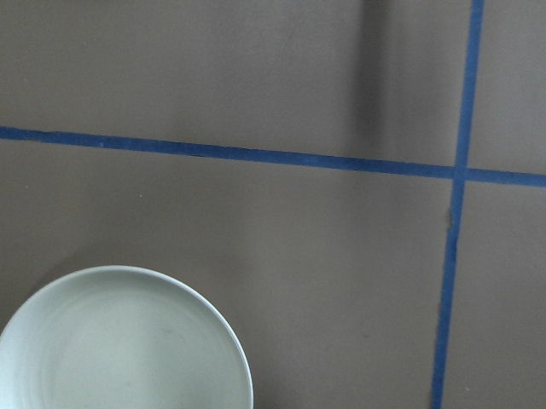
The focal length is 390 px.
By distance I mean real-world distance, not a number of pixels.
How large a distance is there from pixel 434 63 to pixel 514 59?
63 millimetres

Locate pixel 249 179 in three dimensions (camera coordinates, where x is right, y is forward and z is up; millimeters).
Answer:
(-20, 316, 19)

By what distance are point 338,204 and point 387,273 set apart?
0.070 meters

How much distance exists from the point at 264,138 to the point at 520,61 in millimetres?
212

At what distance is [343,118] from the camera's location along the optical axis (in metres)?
0.313

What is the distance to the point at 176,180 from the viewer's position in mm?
316

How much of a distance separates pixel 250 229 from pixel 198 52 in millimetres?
146

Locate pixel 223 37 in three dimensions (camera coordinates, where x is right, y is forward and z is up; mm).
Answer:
(-40, 309, 130)

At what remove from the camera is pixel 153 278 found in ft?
1.001

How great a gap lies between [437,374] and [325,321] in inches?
4.06

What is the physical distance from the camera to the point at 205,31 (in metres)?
0.309

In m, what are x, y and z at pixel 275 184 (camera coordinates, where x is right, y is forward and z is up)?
(0.001, 0.316, 0.015)

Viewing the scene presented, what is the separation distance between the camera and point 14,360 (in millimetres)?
297

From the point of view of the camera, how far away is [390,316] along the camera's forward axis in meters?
0.323

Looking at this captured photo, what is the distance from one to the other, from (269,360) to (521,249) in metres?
0.226

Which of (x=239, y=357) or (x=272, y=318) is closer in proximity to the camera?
(x=239, y=357)

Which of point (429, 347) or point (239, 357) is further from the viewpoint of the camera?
point (429, 347)

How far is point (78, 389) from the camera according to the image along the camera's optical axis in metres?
0.316

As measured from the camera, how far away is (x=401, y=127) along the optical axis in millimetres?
314

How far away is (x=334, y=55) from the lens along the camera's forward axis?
1.018ft
